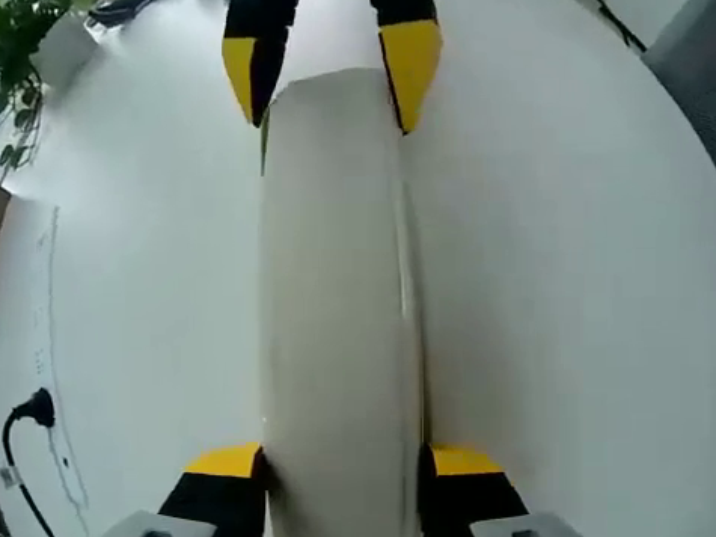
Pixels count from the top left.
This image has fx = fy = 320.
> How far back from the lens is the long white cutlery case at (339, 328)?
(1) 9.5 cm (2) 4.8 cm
1
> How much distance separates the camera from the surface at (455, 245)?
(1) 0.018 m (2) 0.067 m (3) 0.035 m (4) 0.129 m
4
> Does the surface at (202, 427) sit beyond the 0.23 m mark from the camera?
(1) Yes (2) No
2
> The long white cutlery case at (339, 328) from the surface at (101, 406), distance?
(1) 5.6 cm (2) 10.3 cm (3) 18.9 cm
3
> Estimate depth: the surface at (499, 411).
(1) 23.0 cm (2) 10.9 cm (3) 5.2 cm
2
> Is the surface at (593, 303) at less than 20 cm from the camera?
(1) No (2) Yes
2
